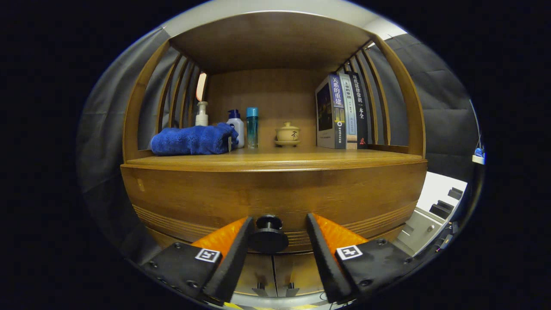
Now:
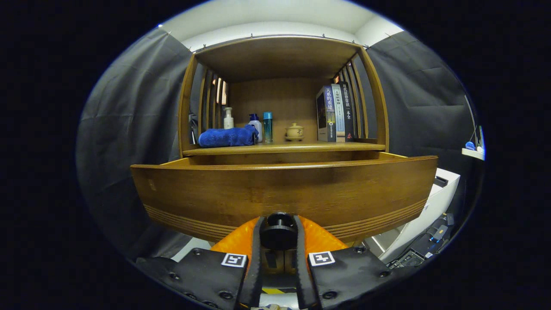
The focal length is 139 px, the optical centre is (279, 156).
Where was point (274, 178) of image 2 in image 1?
moved
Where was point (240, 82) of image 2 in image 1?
[223, 72]
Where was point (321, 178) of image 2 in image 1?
moved
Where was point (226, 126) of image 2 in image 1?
[199, 126]
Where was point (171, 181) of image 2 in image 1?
moved
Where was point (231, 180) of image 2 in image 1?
moved
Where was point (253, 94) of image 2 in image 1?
[236, 86]
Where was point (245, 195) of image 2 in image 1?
moved
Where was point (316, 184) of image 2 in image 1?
moved
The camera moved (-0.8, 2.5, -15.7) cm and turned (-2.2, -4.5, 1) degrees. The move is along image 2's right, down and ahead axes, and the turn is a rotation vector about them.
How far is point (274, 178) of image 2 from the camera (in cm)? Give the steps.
Same point in image 1: it moved, so can't triangulate
Estimated depth ~ 12.9 cm
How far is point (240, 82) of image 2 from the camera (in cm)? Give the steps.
Same point in image 1: (223, 72)
Lens distortion: too large to triangulate
Estimated depth ~ 62.2 cm
